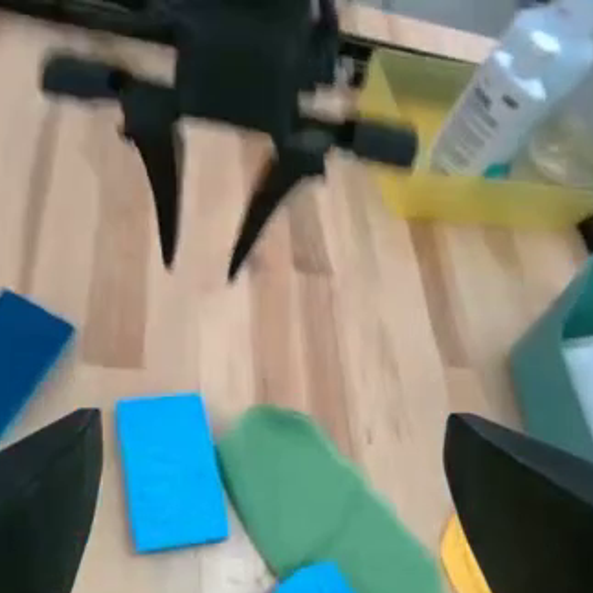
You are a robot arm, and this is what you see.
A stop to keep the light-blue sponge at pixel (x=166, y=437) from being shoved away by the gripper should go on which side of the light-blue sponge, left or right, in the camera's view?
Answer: Left
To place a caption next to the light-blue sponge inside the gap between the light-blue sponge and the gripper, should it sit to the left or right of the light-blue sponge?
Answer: Right
